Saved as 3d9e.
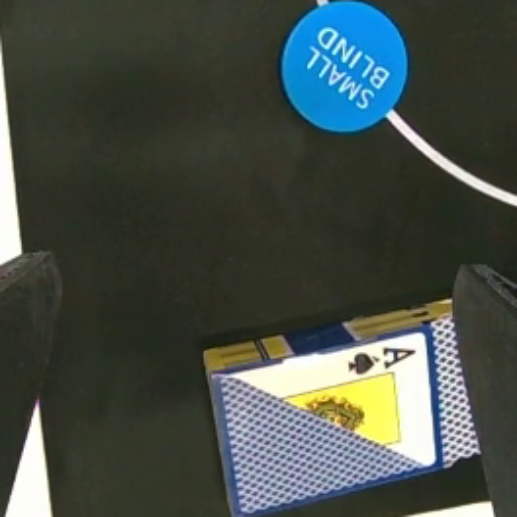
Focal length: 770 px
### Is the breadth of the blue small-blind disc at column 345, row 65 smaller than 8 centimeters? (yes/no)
yes

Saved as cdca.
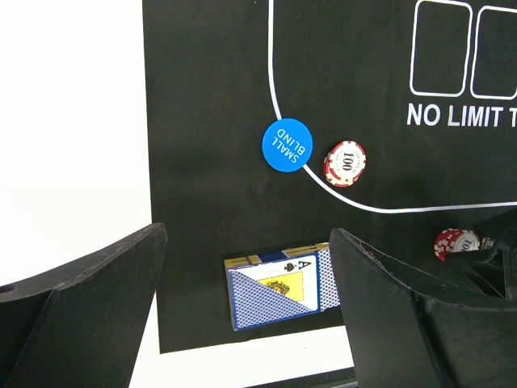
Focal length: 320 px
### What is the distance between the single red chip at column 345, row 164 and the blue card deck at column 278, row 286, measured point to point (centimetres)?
13.5

